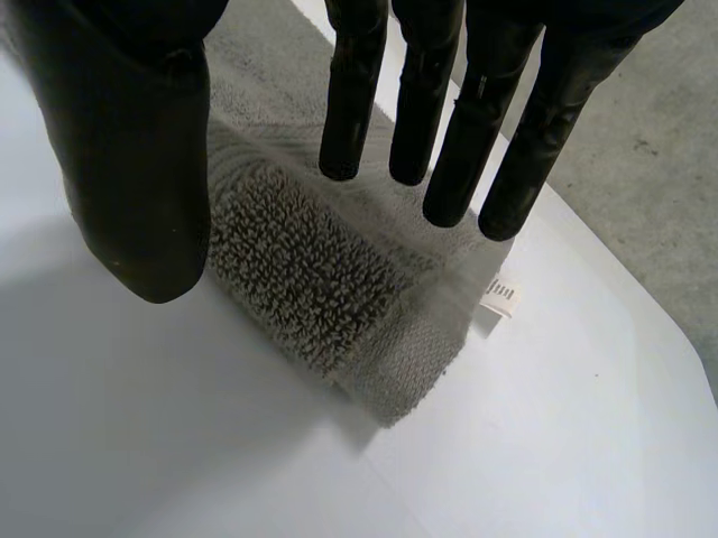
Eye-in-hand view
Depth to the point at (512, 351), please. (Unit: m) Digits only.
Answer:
0.225
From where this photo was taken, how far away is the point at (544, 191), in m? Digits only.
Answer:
0.550
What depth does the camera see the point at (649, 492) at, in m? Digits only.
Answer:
0.232
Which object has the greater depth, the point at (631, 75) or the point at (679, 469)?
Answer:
point at (631, 75)
